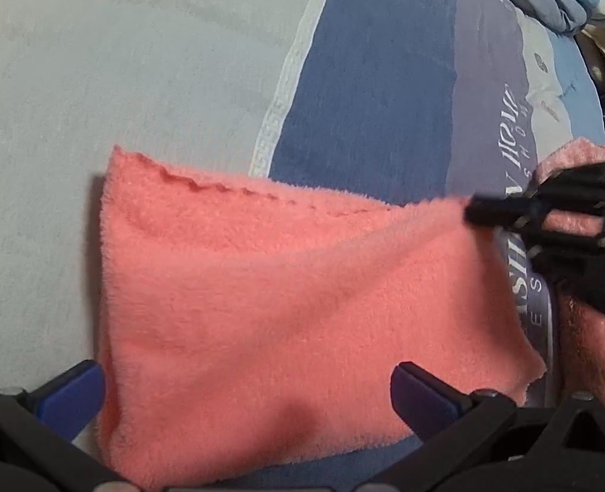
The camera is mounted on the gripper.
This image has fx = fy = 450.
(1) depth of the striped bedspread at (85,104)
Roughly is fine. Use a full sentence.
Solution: The estimated depth of the striped bedspread at (85,104) from the camera is 8 in.
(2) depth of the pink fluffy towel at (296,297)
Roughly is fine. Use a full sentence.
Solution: The estimated depth of the pink fluffy towel at (296,297) from the camera is 9 in.
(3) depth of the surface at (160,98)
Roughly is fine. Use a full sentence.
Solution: The estimated depth of the surface at (160,98) from the camera is 9 in.
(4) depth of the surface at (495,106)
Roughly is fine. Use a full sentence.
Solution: The estimated depth of the surface at (495,106) from the camera is 18 in.
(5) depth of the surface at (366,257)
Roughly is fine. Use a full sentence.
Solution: The estimated depth of the surface at (366,257) from the camera is 10 in.
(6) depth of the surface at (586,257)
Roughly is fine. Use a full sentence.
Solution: The estimated depth of the surface at (586,257) from the camera is 10 in.
